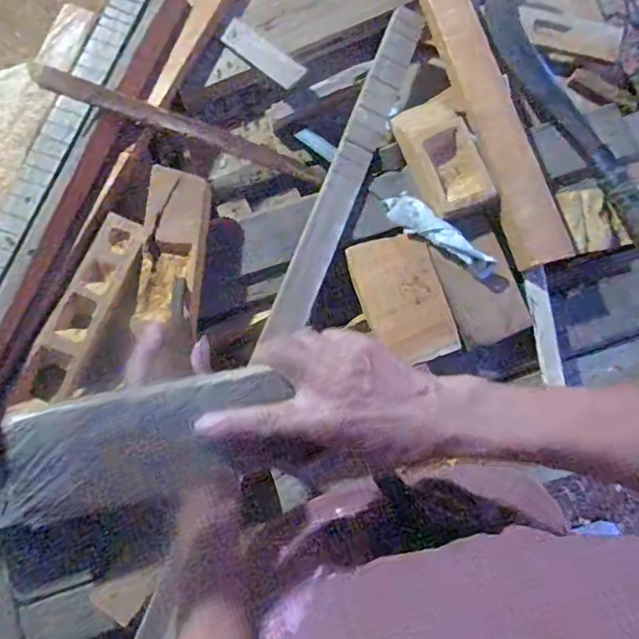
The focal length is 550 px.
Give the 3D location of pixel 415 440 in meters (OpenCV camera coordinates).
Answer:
(0.057, 0.071, 0.344)

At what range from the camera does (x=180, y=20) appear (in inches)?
25.72

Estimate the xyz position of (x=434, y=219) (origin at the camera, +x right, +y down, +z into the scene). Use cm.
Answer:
(12.7, -11.4, 61.3)

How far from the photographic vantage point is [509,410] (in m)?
0.350

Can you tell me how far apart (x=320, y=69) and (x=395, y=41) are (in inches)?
4.05

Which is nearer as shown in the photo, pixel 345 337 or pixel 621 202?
pixel 345 337

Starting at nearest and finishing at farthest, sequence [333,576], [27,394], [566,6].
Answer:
[333,576], [27,394], [566,6]

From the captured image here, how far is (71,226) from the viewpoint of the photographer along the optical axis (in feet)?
1.964

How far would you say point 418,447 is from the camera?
34.5cm

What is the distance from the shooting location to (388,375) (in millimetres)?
348

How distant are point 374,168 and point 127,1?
37.4cm

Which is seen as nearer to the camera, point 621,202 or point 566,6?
point 621,202

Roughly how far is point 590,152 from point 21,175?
2.154 feet

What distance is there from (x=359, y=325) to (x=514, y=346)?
0.168 m

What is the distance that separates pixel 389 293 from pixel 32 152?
44.7 cm

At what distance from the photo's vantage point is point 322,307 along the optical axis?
62.3cm

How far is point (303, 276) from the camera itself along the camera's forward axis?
62.2cm

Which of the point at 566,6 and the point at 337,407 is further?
the point at 566,6

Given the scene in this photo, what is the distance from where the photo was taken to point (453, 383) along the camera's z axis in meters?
0.356

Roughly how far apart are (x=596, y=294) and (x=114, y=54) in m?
0.635

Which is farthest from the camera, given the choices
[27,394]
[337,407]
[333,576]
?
[27,394]

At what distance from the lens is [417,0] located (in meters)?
0.660

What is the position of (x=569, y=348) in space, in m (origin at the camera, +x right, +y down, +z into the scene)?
(0.279, 0.030, 0.640)
